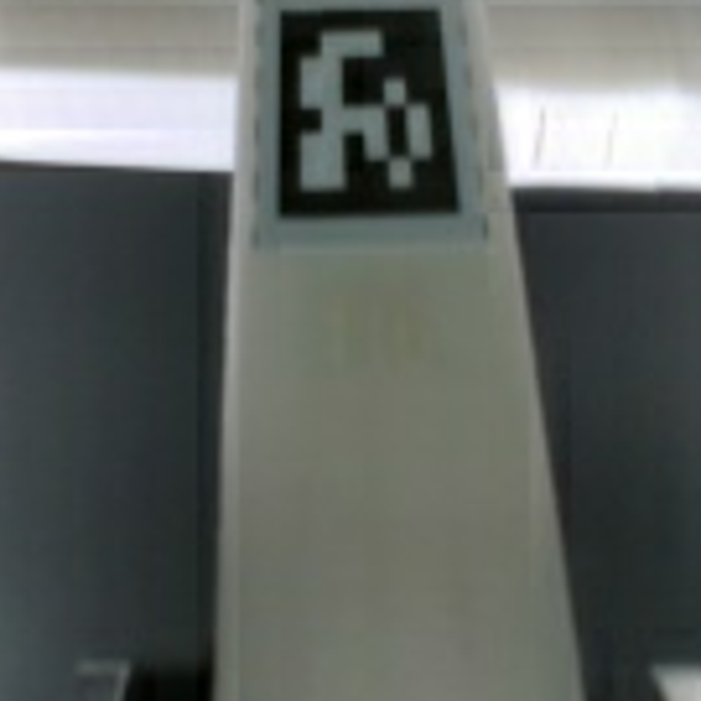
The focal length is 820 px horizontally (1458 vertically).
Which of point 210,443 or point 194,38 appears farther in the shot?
point 210,443

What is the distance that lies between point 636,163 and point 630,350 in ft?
0.288

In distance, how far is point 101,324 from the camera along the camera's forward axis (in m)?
0.327

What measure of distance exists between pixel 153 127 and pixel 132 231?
0.219 ft

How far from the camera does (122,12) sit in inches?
9.67

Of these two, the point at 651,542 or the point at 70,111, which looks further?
the point at 651,542

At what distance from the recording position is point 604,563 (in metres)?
0.380

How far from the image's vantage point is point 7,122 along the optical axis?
0.799 ft

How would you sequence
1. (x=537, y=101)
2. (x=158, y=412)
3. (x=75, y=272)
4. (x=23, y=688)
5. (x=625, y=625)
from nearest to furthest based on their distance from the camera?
1. (x=537, y=101)
2. (x=75, y=272)
3. (x=158, y=412)
4. (x=625, y=625)
5. (x=23, y=688)

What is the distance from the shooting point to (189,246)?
12.07 inches

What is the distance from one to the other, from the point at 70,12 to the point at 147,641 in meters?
0.233

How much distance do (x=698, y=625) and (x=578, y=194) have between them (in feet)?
0.569

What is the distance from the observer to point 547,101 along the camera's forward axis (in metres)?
0.233

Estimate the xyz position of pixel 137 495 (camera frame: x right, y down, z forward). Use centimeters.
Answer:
(-9.8, 3.7, 37.5)

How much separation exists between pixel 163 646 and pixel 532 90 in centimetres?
27.8

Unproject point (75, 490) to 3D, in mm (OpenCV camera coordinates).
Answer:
(-126, 36, 375)

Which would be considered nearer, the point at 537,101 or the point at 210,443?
the point at 537,101

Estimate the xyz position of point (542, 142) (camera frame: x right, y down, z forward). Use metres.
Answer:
(0.056, -0.034, 0.239)

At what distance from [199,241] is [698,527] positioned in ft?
0.745

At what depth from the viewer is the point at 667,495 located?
0.357 meters

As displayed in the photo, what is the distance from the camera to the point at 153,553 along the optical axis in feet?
1.292

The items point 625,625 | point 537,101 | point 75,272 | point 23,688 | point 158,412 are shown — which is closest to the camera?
point 537,101

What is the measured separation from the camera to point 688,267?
0.300 meters
